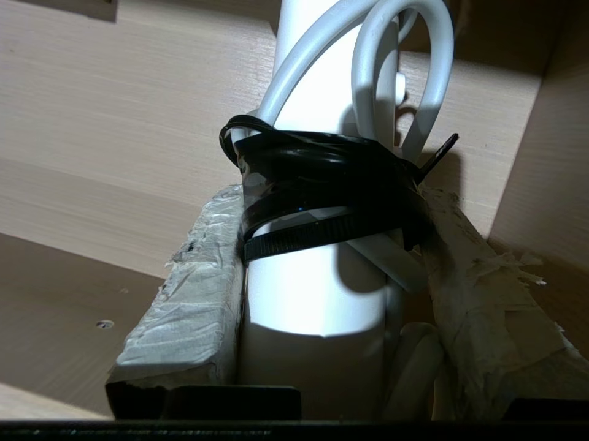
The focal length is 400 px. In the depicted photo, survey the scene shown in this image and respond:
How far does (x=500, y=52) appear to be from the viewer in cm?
21.3

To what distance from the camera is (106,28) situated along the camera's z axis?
0.25 m

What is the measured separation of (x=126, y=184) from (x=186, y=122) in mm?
60

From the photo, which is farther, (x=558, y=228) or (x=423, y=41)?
(x=423, y=41)

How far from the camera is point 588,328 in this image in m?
0.13

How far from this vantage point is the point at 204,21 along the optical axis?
0.24 m

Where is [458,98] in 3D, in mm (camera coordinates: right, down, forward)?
(93, -69, 221)

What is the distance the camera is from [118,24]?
0.25 metres

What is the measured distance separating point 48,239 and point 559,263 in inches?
12.25

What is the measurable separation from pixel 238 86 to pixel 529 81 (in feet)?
0.54

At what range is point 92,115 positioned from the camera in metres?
0.26

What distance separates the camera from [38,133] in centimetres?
27.3

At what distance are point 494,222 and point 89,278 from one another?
0.25 meters

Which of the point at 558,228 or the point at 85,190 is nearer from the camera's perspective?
the point at 558,228

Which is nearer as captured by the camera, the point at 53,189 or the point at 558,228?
the point at 558,228

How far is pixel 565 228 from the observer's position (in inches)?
6.16

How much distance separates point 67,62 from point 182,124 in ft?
0.29

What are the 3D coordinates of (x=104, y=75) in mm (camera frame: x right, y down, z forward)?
(-122, -94, 257)

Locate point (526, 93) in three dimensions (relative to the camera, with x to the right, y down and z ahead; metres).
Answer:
(0.128, -0.070, 0.213)

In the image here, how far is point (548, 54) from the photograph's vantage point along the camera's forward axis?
209 millimetres

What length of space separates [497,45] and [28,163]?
30.9cm
